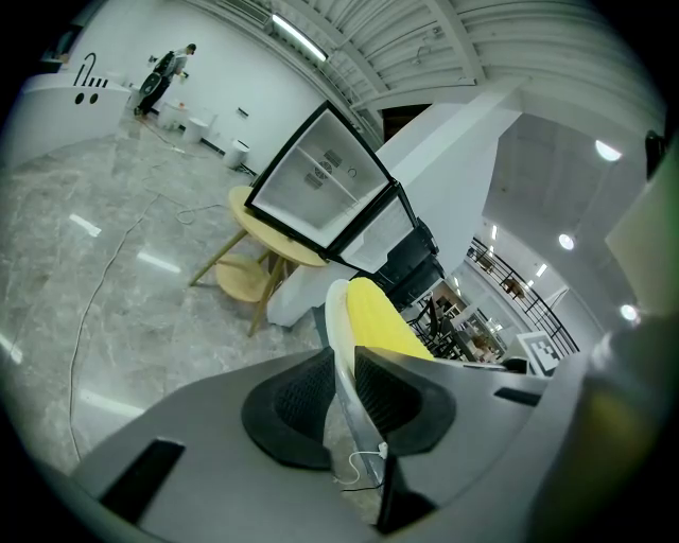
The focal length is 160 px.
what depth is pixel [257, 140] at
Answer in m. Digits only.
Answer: 2.419
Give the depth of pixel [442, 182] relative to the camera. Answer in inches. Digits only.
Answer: 31.4
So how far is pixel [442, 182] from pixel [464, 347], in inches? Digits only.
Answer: 63.9
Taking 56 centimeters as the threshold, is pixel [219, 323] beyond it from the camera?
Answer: yes
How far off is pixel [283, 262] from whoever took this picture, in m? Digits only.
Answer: 0.769
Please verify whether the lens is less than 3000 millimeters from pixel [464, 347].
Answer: yes
